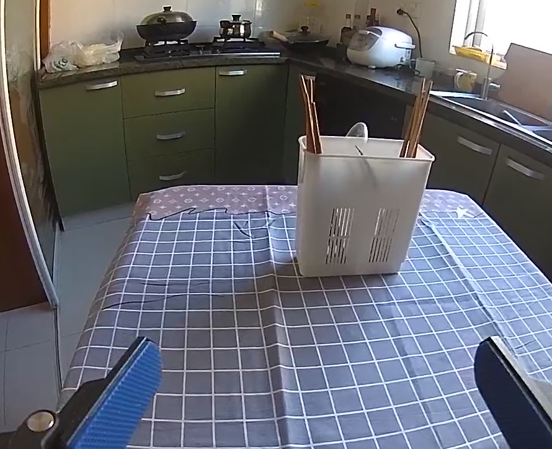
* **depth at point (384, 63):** 1.68 m
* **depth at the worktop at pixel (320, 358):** 0.35 m
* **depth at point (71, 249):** 1.68 m
